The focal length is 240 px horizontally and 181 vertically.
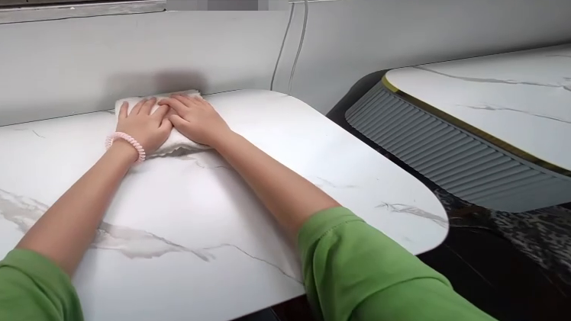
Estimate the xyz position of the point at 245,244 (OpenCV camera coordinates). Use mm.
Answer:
(-42, 123, 298)

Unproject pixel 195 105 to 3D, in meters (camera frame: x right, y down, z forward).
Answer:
(-0.128, -0.117, 0.375)

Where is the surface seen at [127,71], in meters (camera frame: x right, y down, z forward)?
(-0.228, -0.190, 0.322)

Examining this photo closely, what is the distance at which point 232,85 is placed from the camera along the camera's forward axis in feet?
1.71

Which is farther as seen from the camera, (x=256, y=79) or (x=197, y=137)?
(x=256, y=79)

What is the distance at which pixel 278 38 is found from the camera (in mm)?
463

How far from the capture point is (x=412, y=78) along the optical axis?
0.77 meters

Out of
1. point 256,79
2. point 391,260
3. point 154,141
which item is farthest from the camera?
point 256,79

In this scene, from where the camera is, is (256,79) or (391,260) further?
(256,79)

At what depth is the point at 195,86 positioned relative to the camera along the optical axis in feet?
1.48

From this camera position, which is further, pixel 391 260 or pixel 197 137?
pixel 197 137

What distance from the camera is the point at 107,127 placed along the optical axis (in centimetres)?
33.8

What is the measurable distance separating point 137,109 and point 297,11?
333 millimetres

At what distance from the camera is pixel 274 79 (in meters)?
0.58

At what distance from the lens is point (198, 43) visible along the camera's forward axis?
370mm

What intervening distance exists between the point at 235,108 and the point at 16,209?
41.8cm

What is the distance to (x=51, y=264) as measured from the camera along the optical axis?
148mm

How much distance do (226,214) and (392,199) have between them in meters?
0.22

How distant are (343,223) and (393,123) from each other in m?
0.53

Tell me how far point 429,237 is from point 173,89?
1.456ft

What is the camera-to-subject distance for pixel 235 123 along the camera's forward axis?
45.5cm

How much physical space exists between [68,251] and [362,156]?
43.6 centimetres

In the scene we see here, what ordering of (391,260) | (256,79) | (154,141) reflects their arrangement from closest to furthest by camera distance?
(391,260) → (154,141) → (256,79)
